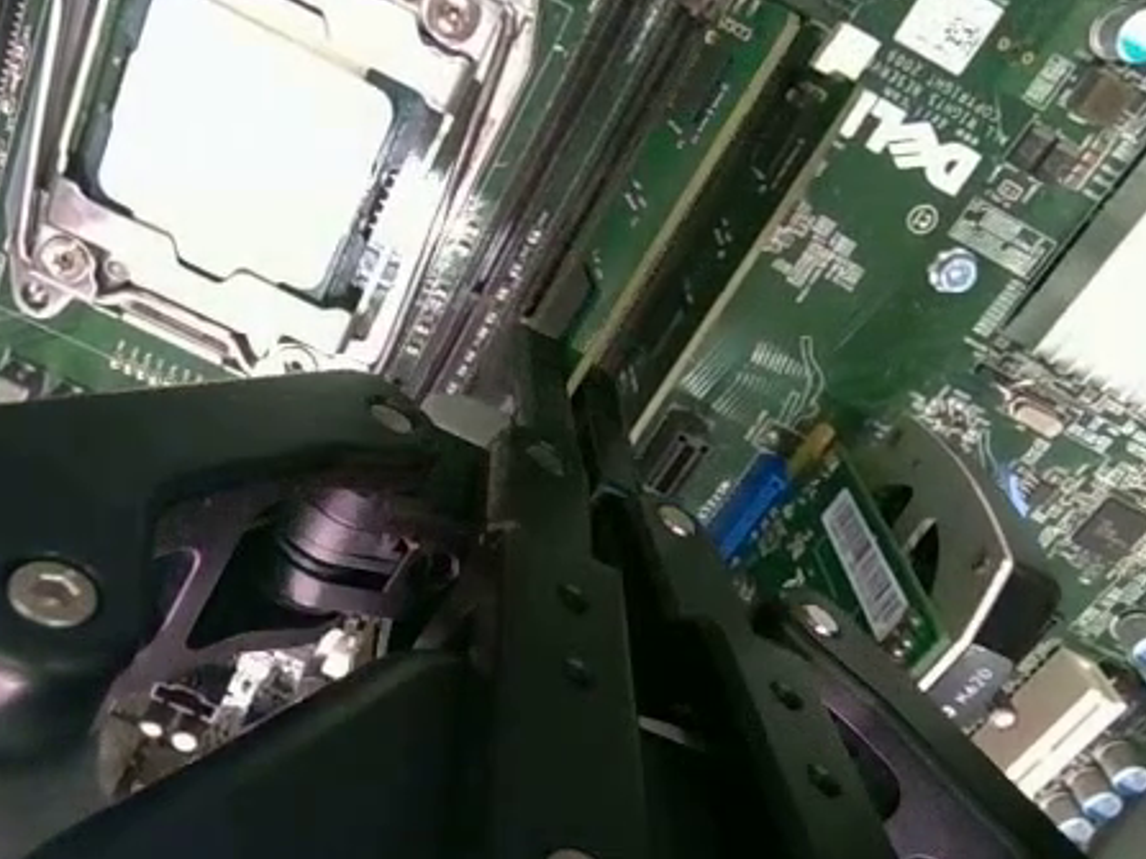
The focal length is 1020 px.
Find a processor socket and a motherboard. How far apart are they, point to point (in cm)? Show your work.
Processor socket: at (278, 85), depth ~ 16.7 cm
Motherboard: at (875, 150), depth ~ 17.1 cm
Offset in the image plane ~ 10.1 cm
Depth offset = 17.1 - 16.7 = 0.4 cm
Distance = sqrt(offset in the image plane**2 + depth offset**2) = sqrt(10.1**2 + 0.4**2) = 10.1 cm
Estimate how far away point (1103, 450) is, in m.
0.194
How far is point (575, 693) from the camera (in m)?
0.081
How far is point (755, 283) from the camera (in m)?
0.184
